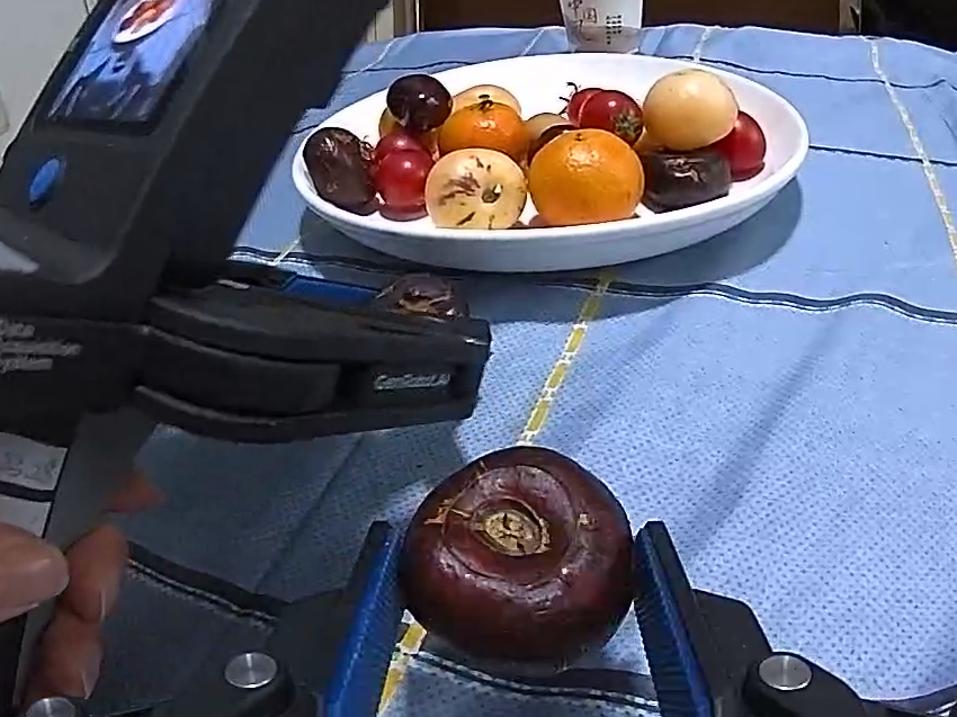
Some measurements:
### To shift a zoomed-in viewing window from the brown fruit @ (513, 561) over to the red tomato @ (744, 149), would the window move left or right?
right

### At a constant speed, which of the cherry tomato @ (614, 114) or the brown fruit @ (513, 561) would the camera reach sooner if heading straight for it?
the brown fruit

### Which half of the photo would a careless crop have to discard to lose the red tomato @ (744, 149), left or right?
right

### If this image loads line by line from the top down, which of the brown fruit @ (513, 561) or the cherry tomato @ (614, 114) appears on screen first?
the cherry tomato

